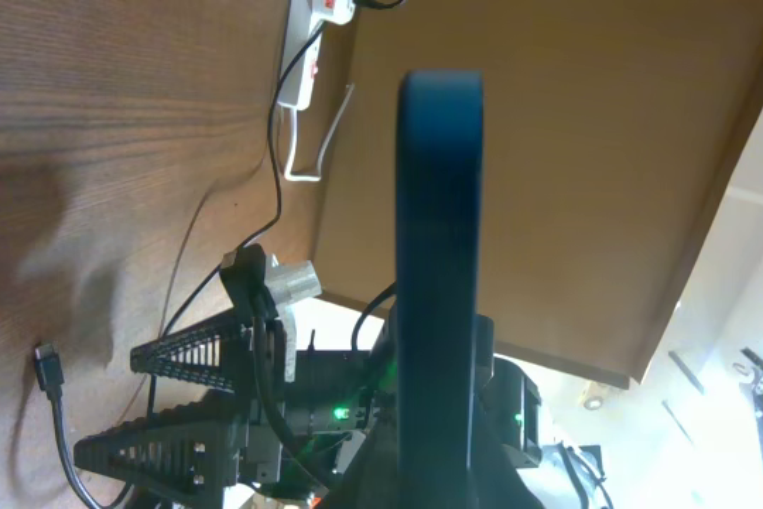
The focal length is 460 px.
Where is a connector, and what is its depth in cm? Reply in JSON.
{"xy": [48, 366], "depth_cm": 24.5}
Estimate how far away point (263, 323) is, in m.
0.272
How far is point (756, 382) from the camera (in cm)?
225.2
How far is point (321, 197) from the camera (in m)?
0.908
